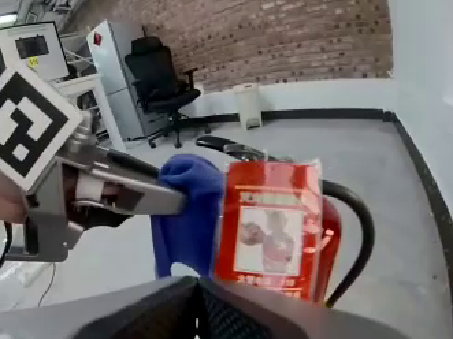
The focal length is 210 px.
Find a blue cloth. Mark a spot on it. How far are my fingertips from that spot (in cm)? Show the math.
Where the fingertips would meet: at (187, 272), depth: about 10.7 cm
Blue cloth: at (184, 238), depth: about 19.4 cm
Forward = object depth - fingertip depth = 19.4 - 10.7 = 8.7 cm
Right of the fingertips: about -0.8 cm
Down from the fingertips: about 0.8 cm
Distance = sqrt(forward^2 + right^2 + down^2) = sqrt(8.7^2 + (-0.8)^2 + 0.8^2) = 8.8 cm
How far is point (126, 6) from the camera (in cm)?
234.6
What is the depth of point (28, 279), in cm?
72.4
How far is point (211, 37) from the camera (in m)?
2.006
